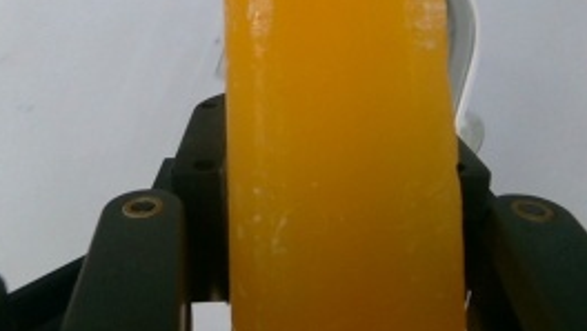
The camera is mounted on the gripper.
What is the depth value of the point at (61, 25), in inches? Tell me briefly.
Estimated at 9.6 inches.

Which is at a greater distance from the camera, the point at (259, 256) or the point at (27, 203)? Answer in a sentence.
The point at (27, 203) is further away.

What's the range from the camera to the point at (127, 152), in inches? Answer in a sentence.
It's about 9.2 inches away.

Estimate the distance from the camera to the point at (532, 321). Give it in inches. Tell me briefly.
2.4 inches.

